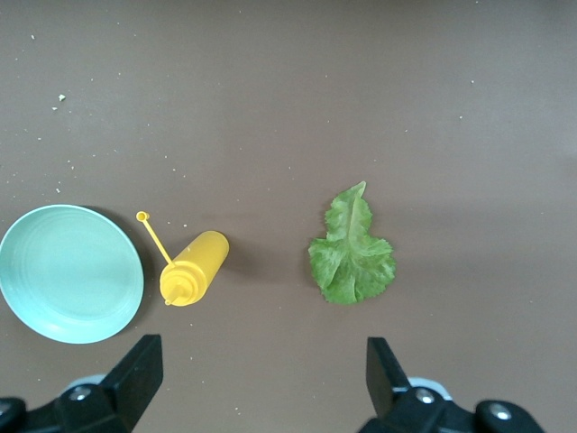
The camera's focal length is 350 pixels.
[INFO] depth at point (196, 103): 45 cm
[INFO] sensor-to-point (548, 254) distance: 49 cm
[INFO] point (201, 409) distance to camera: 54 cm
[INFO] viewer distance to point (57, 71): 45 cm
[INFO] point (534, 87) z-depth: 45 cm
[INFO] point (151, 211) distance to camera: 48 cm
